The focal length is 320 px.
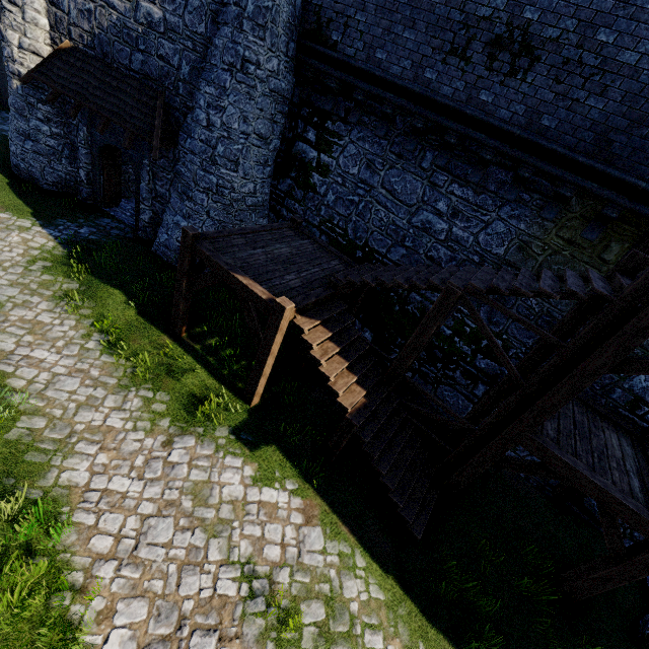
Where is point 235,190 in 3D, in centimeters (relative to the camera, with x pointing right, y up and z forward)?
(-283, 428, 1034)

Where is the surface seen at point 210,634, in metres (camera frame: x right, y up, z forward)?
(-1.69, -4.58, 4.79)

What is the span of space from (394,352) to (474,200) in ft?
17.8

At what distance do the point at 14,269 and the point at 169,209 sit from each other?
191 inches

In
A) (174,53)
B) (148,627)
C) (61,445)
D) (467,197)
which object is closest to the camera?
(148,627)

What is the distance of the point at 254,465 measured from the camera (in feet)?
22.9

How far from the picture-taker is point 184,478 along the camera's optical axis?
6.37 m

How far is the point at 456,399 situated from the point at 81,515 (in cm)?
1009

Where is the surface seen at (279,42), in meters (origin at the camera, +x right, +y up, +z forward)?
(-1.22, 7.64, 8.77)

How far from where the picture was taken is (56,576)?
4594 mm

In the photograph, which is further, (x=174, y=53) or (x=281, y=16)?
(x=174, y=53)

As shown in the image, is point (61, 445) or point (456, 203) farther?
point (456, 203)

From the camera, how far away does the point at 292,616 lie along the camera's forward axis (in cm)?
527

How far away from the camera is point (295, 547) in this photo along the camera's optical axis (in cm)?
607

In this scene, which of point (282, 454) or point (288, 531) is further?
point (282, 454)

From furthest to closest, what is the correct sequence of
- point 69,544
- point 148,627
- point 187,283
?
1. point 187,283
2. point 69,544
3. point 148,627

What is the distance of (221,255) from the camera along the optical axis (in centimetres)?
745

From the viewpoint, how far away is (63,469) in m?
5.80

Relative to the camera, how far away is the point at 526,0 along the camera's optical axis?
21.9 feet

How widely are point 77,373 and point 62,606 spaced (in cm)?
458

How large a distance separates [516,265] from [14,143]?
1893 centimetres

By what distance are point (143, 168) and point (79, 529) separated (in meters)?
11.4

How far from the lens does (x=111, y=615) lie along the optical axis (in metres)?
4.61
